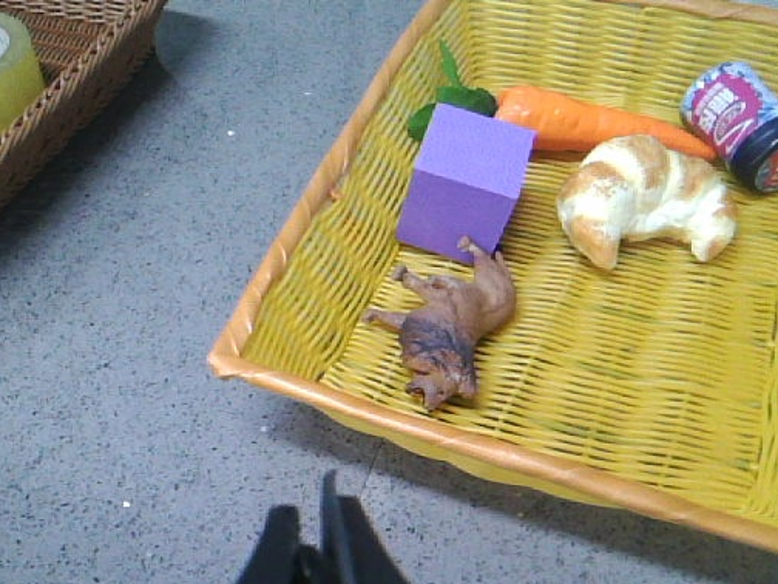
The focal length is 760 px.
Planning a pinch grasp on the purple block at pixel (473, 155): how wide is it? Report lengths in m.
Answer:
0.057
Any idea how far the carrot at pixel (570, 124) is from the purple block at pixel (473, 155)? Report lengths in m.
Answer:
0.102
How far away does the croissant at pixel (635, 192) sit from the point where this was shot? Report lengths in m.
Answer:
0.436
